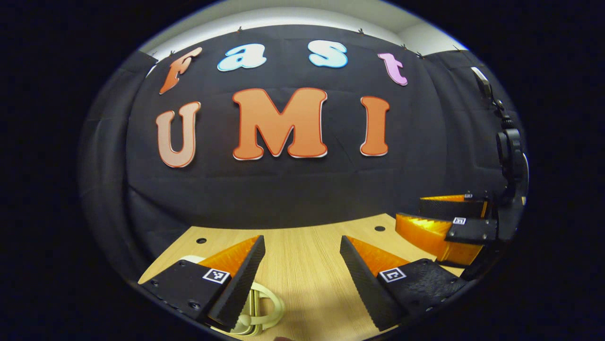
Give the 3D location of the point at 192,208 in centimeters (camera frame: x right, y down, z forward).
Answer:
(-55.3, 20.0, 59.7)

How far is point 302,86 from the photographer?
1.670 ft

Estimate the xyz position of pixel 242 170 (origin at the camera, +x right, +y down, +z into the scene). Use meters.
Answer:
(-0.244, -0.013, 0.588)

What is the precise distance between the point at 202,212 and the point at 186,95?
2.073 feet

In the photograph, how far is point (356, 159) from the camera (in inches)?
24.97

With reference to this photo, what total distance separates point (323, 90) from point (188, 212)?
2.984 ft

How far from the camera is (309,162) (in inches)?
23.90

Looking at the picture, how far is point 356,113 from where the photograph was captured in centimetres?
56.8

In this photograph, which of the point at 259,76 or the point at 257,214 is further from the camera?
the point at 257,214

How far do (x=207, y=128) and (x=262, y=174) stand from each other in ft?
1.081

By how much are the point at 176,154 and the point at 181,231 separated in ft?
1.685

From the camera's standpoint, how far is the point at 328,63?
1.558 ft

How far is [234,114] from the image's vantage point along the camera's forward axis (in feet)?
1.688

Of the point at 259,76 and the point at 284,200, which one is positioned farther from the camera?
the point at 284,200

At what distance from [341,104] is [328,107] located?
5.8cm

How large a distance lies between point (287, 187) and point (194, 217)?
53.0 centimetres

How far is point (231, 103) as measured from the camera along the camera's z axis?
49.5 cm

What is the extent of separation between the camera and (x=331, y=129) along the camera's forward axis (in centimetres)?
57.5

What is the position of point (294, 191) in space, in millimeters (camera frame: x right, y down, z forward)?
(-33, 84, 640)

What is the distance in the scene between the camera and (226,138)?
54.2cm
